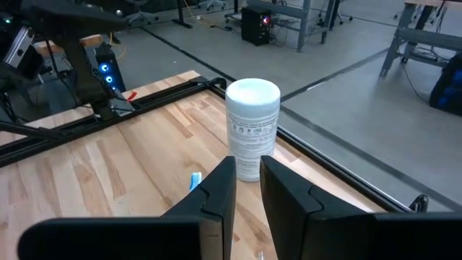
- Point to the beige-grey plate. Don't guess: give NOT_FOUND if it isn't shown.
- NOT_FOUND
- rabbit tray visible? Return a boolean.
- False
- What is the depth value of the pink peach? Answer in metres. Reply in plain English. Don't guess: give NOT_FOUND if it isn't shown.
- NOT_FOUND
